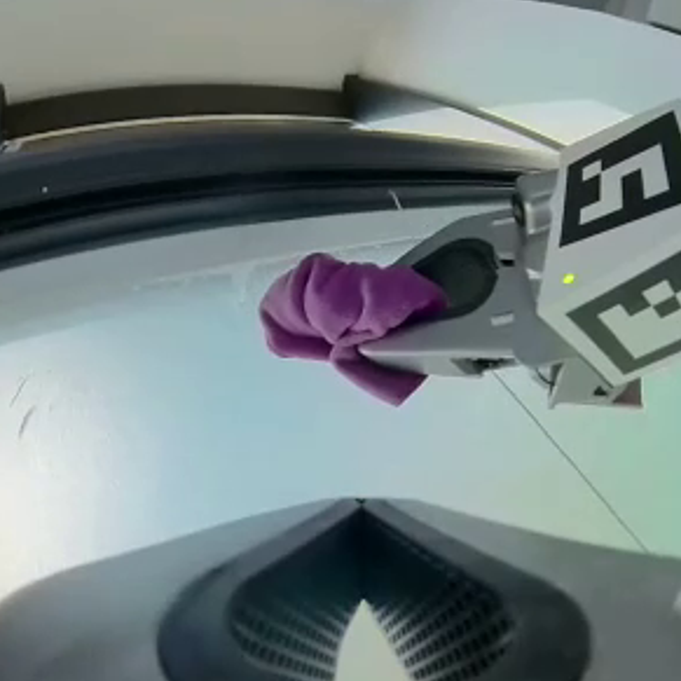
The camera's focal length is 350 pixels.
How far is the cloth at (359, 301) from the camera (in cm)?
20.6
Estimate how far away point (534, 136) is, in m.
0.555
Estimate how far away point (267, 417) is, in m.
0.195
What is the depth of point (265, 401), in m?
0.202
